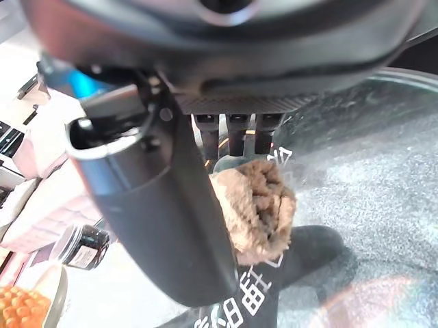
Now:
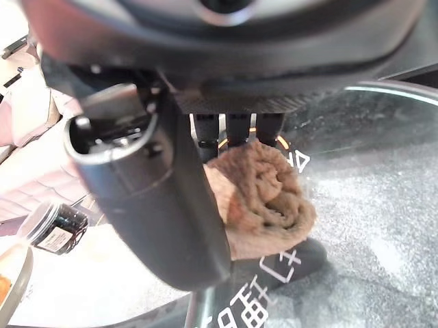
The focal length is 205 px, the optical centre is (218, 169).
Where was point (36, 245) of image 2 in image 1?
[67, 264]
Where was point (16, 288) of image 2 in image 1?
[55, 305]
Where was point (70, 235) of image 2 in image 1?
[95, 251]
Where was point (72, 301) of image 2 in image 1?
[103, 309]
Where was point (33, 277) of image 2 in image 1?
[68, 293]
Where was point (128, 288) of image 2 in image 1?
[147, 291]
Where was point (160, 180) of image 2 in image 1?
on the gripper
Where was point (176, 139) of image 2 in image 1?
on the gripper
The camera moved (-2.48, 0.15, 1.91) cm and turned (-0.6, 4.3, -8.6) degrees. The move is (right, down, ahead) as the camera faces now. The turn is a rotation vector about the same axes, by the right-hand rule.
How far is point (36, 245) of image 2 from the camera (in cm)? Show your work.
Same point in image 1: (67, 264)
Lens distortion: small
Corrected for the turn = (67, 264) rotated by (0.6, -4.3, 8.6) degrees = (29, 241)
Shift in x = 29 - 36 = -7 px, too small to triangulate
Estimated depth ≈ 25.3 cm
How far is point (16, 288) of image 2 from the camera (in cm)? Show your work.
Same point in image 1: (55, 305)
Lens distortion: too large to triangulate
Estimated depth ≈ 25.5 cm
